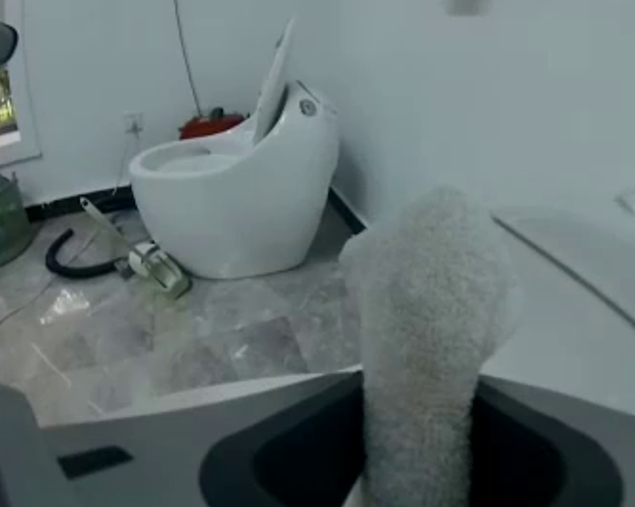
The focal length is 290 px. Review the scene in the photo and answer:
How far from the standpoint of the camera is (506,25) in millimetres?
384

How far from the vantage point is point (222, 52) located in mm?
1239

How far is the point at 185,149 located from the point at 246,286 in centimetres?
54.2

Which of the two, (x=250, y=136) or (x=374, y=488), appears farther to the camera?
(x=250, y=136)

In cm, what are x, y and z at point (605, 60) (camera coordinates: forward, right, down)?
(23.5, 41.2, -30.3)

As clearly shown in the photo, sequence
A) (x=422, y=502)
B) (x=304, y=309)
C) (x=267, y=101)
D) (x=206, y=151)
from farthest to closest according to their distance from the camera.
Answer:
1. (x=206, y=151)
2. (x=304, y=309)
3. (x=267, y=101)
4. (x=422, y=502)

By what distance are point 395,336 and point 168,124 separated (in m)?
1.63

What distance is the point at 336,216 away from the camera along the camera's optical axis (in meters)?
1.40

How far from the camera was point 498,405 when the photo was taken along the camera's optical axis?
68 millimetres

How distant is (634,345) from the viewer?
10.7 cm

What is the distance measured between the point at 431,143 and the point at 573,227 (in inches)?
24.03

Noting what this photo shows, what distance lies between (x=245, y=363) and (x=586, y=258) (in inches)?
32.07

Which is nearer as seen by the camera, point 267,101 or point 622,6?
point 622,6

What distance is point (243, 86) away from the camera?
53.20 inches

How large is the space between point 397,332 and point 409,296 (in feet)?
0.04

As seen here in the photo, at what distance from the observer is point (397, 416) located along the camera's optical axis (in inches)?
3.34

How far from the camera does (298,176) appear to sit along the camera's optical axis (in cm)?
82.6

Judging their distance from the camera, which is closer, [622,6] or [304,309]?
[622,6]

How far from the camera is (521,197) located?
45.6 centimetres

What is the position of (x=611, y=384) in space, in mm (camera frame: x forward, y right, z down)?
(120, 188, 97)

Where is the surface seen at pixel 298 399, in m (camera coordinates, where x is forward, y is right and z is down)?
(0.086, -0.007, 0.044)

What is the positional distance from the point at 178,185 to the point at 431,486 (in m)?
0.87

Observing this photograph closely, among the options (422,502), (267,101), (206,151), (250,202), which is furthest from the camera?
(206,151)
